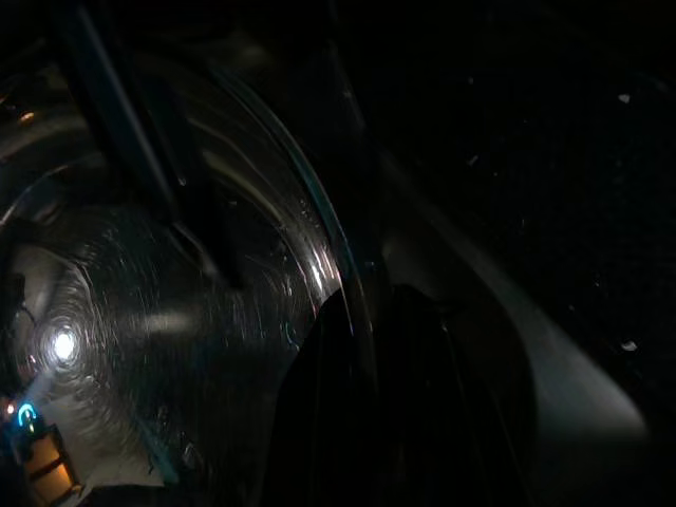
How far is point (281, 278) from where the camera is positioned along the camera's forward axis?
12.0 cm

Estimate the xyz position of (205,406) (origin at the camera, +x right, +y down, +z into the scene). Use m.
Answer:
(-0.041, 0.047, 0.131)

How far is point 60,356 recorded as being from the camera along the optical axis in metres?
0.152

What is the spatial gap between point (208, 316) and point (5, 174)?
87mm

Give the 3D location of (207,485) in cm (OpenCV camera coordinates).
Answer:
(-4.0, 7.1, 12.9)

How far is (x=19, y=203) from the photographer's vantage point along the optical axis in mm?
148

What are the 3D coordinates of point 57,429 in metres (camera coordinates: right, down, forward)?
(-0.099, 0.062, 0.150)

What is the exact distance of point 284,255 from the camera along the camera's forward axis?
0.119m

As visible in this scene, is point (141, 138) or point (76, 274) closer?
point (141, 138)

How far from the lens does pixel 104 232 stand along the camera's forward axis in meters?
0.147

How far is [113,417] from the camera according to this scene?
14.5cm

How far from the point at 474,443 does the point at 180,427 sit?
0.337 ft

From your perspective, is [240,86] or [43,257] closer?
[240,86]

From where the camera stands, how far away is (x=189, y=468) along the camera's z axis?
0.434 feet

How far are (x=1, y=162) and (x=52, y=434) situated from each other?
0.314 feet

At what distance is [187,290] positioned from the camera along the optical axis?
0.134 m

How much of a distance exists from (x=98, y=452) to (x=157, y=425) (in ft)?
0.087

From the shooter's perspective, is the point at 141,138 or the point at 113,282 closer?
the point at 141,138

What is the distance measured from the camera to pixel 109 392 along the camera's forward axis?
14.7 centimetres

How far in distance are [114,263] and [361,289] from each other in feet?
0.333
